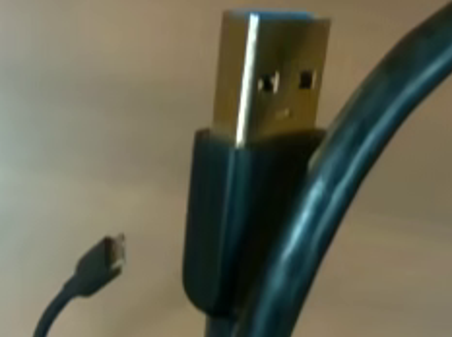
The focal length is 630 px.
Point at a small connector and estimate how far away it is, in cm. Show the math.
Position in the image: (274, 41)
Edges: (264, 138), (277, 11)
Apparent size = √((277 − 264)² + (138 − 11)²) = 128 px
Actual size ≈ 1.6 cm
Depth = focal length × actual size ÷ apparent size = 630 × 1.6 ÷ 128 = 7.9 cm
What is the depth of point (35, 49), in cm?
31.7
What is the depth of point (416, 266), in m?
0.310
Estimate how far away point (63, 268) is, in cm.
30.9
